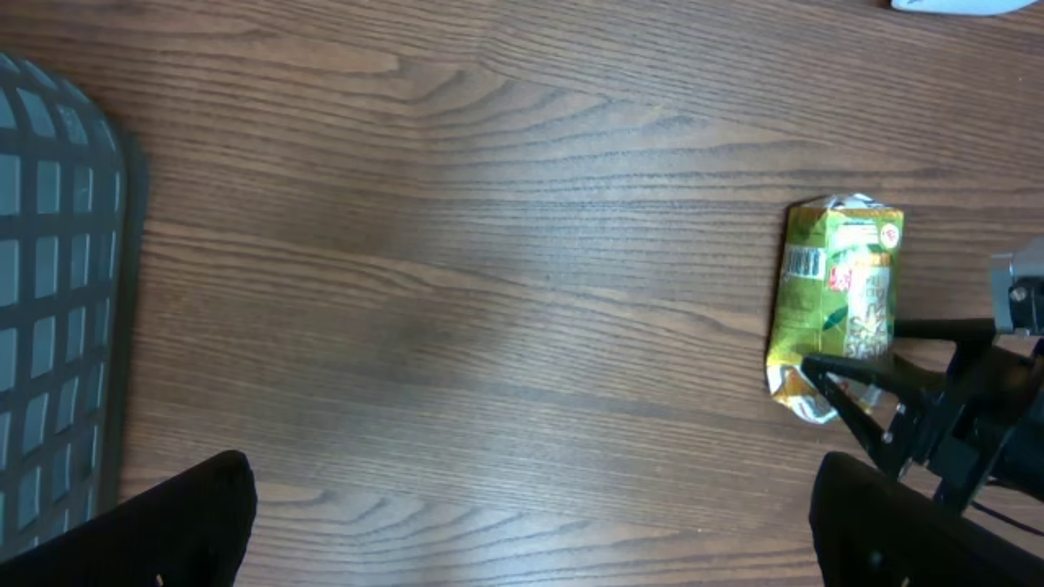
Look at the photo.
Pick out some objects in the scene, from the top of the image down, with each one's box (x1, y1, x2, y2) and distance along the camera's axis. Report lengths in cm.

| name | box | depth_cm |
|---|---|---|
| gray plastic basket | [0, 54, 147, 561] | 24.2 |
| green juice carton | [767, 194, 904, 424] | 31.9 |

